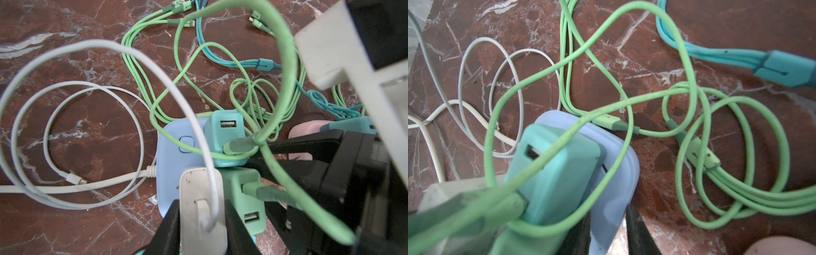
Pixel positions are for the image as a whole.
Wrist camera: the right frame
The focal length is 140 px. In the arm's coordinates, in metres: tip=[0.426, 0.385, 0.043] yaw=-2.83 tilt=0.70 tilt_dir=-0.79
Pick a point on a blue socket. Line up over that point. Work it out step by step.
Blue socket: at (619, 178)
Where the gripper would land: (604, 210)
Error right in the image ≈ 0.011 m
Error up in the image ≈ 0.020 m
Image right, in the arm's axes = (cos(yaw), sin(yaw)) = (cos(-2.83), sin(-2.83)) = (-0.952, -0.307)
Image up, in the arm's axes = (-sin(yaw), cos(yaw)) = (0.307, -0.952)
Move = error right × image right + error up × image up = 0.011 × (-0.952, -0.307) + 0.020 × (0.307, -0.952) = (-0.004, -0.022) m
Target = tip + move = (0.426, 0.385) + (-0.004, -0.022) = (0.422, 0.363) m
Length of the move = √((-0.004)² + (-0.022)²) = 0.022 m
Lined up already (within 0.02 m)? 0.022 ≥ 0.02, so no
